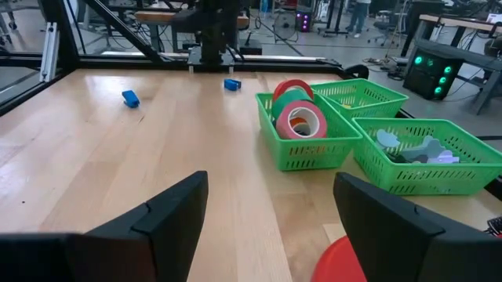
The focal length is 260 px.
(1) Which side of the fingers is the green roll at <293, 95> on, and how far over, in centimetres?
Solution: Estimate: 5.0cm to the right.
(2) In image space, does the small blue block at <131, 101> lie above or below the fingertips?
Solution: The small blue block at <131, 101> appears above the fingertips in the photo.
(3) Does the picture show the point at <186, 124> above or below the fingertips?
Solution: The point at <186, 124> appears above the fingertips in the picture.
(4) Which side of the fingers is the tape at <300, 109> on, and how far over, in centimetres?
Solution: Estimate: 5.5cm to the right.
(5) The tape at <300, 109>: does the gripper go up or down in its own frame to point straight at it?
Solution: For pointing at the tape at <300, 109>, the required vertical shift in the gripper's own frame is down.
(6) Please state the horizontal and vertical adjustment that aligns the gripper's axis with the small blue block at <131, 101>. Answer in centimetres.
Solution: The gripper should go 23.4cm to the left and 4.0cm down.
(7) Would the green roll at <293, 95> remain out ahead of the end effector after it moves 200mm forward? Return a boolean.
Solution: true
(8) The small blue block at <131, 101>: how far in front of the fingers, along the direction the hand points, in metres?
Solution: Something like 0.372m.
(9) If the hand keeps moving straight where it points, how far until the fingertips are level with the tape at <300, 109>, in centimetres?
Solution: 23.6cm from the fingertips.
